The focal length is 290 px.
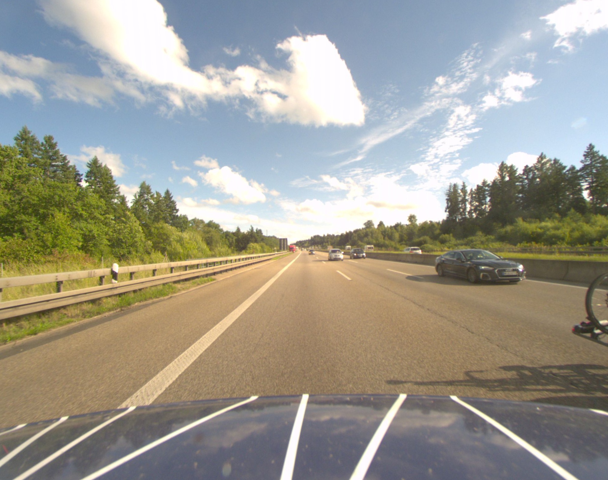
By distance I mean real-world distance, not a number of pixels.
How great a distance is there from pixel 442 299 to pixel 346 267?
573 inches

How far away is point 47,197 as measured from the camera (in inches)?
1496

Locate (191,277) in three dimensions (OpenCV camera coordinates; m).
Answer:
(-5.04, 1.69, 13.00)

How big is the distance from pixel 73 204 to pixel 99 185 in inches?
1266

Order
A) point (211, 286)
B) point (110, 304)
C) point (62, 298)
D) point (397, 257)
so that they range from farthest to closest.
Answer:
1. point (397, 257)
2. point (211, 286)
3. point (110, 304)
4. point (62, 298)

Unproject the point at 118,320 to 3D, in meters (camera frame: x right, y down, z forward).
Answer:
(-4.86, 2.12, 7.56)

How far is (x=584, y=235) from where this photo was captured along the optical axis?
60829 mm

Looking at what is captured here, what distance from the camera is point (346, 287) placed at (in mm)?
12239

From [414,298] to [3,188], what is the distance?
5245cm

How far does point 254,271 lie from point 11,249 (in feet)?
45.6

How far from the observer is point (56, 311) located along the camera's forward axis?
6228 mm

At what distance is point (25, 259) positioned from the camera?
16.1 meters

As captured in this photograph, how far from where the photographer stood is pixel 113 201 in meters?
74.8

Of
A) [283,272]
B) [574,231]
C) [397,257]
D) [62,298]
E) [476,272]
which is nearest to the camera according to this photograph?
[62,298]

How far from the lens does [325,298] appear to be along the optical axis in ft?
31.6

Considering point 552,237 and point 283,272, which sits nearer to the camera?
point 283,272

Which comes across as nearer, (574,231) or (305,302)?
(305,302)

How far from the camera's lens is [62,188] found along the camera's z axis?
3883 centimetres

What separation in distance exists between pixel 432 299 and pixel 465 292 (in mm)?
1870

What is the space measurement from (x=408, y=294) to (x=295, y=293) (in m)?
4.04

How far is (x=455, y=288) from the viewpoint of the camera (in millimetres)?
10891

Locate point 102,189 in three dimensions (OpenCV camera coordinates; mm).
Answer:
(-49367, -12231, 71819)
